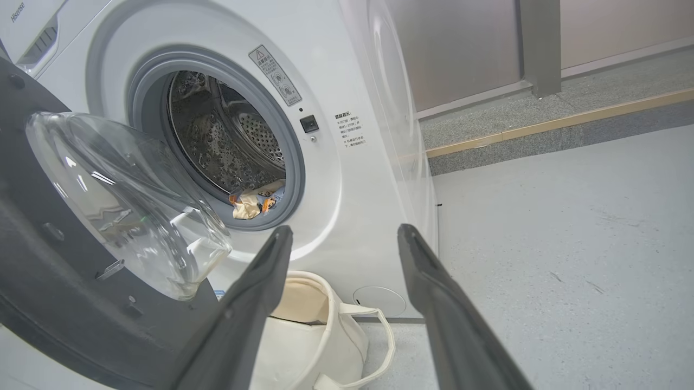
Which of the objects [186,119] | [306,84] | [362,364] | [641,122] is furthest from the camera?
[641,122]

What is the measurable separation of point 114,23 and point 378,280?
57.8 centimetres

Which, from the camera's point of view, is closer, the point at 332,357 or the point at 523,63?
the point at 332,357

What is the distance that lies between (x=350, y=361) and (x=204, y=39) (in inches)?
21.49

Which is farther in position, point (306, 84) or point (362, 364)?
point (362, 364)

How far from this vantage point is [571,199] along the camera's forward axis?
704mm

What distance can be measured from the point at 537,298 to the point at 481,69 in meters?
0.92

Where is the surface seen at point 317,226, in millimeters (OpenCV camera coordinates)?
(-50, 59, 488)

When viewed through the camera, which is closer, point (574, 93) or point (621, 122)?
point (621, 122)

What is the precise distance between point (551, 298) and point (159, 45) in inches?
31.78

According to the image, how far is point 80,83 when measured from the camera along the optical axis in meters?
0.42

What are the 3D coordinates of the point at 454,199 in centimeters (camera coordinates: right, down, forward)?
(35.3, 1.9, 85.9)

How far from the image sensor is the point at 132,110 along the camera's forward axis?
443 millimetres

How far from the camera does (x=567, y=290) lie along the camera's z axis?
51.8 centimetres

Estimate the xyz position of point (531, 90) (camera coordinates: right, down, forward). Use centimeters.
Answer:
(74.0, -40.8, 103.6)

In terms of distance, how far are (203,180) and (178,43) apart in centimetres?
29.6

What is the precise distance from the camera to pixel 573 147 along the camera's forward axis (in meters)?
0.87

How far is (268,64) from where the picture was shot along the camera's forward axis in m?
0.35

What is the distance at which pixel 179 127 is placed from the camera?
1.912ft

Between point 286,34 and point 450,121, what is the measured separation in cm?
93.0

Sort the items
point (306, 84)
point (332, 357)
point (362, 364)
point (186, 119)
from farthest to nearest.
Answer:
point (186, 119)
point (362, 364)
point (332, 357)
point (306, 84)

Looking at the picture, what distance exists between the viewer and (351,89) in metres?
0.32

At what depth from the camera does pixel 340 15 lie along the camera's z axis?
28.4 centimetres
